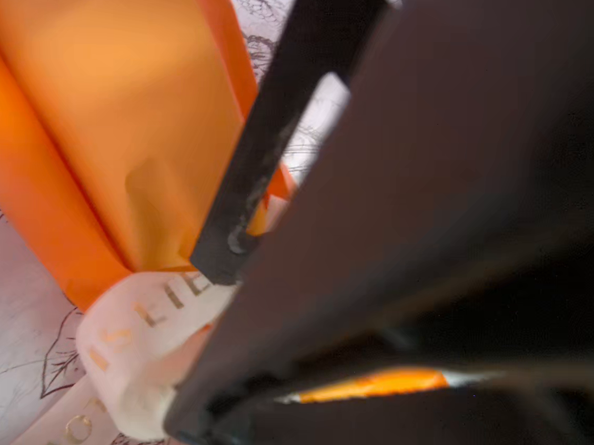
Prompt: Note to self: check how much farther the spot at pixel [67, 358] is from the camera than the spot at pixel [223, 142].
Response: Around 0.9in

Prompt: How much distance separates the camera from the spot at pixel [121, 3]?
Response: Around 3.9in

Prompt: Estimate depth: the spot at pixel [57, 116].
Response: Around 4.2in

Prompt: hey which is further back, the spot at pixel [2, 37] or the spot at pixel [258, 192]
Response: The spot at pixel [2, 37]

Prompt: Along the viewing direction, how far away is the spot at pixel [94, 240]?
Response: Around 4.0in

